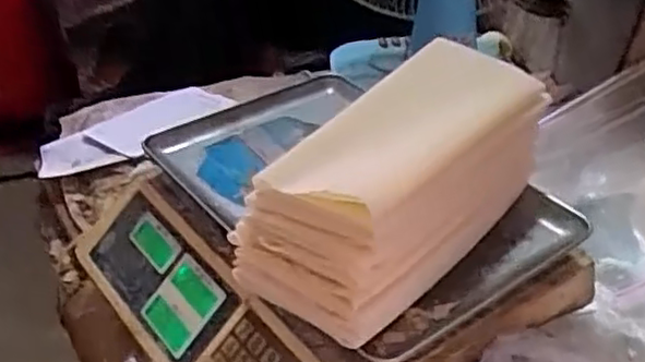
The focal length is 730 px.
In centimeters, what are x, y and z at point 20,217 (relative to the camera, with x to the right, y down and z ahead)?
(-60.9, 7.4, 147.6)

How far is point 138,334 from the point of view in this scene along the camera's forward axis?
593 millimetres

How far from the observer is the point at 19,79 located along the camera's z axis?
157.5cm

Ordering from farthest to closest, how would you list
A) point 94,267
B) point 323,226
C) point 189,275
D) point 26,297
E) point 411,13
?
point 26,297 > point 411,13 > point 94,267 > point 189,275 > point 323,226

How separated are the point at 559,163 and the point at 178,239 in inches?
16.15

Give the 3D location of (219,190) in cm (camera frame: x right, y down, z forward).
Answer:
(-8.9, 0.8, 63.5)

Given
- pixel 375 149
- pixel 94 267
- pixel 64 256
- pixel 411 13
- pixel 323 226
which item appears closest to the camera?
pixel 323 226

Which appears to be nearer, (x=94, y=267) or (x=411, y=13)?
(x=94, y=267)

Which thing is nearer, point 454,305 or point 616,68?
point 454,305

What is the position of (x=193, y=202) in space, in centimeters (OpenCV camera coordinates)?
(-10.9, 1.8, 61.9)

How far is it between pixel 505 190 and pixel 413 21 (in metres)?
0.406

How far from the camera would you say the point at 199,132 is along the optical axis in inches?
27.23

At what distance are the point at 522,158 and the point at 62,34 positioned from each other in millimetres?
1304

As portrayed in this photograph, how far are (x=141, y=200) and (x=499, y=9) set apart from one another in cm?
59.9

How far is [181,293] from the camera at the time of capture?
1.943 ft

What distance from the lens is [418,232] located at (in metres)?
0.491

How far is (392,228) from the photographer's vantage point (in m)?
0.465

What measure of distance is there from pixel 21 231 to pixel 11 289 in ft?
0.456

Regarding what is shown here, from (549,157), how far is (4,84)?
124.2 cm

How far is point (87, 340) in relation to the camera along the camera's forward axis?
26.25 inches

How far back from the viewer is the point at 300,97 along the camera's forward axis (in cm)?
75.0

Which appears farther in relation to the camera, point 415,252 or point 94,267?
point 94,267

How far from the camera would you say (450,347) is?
51.8 centimetres
